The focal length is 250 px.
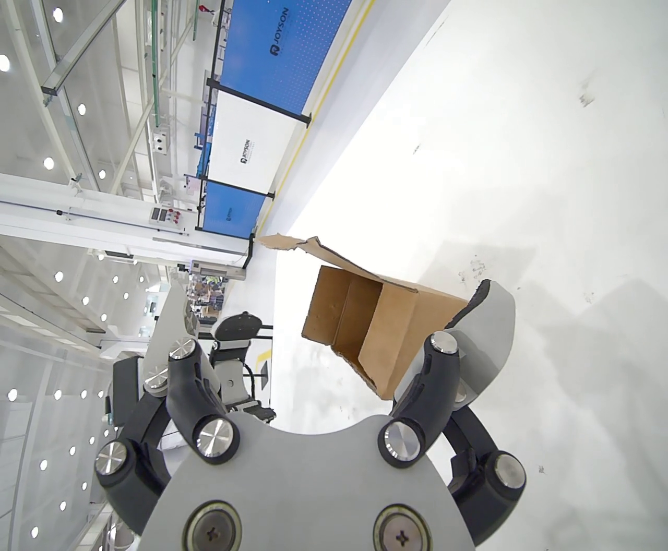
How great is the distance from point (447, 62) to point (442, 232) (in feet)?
0.633

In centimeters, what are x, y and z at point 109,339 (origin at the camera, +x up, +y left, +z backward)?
(-142.9, 446.3, -502.4)

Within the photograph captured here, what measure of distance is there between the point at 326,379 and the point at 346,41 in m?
2.787

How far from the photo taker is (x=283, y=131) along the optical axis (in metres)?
2.828

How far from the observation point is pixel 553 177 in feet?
0.524

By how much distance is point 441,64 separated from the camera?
26.5 centimetres

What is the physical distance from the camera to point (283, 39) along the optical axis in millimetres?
2090

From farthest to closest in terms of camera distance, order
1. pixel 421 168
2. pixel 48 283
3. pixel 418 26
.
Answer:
pixel 48 283 > pixel 418 26 > pixel 421 168

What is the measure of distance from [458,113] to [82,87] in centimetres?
545.2

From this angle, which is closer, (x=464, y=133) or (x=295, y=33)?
(x=464, y=133)

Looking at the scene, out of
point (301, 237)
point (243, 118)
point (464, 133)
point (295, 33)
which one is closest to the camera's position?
point (464, 133)

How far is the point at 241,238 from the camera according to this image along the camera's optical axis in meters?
4.111

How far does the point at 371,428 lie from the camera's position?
62 mm

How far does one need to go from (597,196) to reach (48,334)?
643.9 cm

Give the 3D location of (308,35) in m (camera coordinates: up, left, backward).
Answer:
(2.042, 0.157, -2.063)

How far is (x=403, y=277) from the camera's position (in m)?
0.283

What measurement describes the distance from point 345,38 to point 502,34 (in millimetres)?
2634

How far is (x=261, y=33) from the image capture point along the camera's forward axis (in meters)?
2.035

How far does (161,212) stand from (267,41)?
2.793 metres

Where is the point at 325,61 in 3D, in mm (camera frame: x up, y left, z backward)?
(1954, 4, -2250)

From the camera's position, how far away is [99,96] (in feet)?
12.085

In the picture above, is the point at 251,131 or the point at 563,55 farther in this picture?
the point at 251,131

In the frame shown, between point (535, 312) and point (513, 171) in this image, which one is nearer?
point (535, 312)
